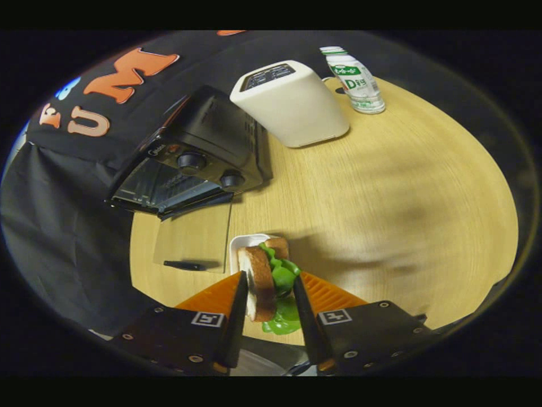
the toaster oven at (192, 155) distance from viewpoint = 7.7 in.
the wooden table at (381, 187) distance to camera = 8.3 in.
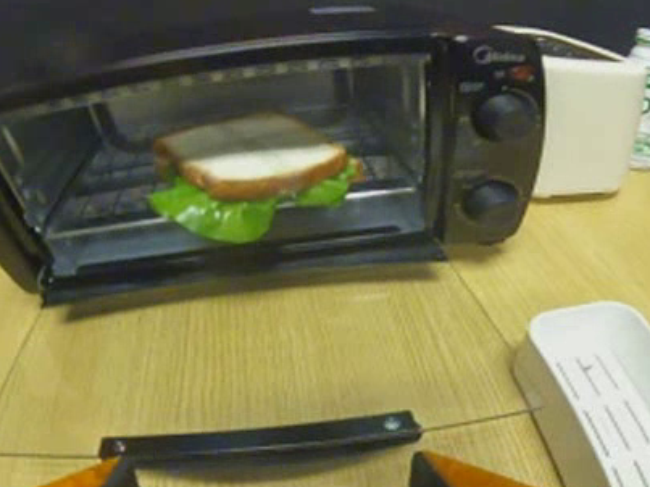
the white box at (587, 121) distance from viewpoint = 15.3 in.
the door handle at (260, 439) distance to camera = 9.6 in.
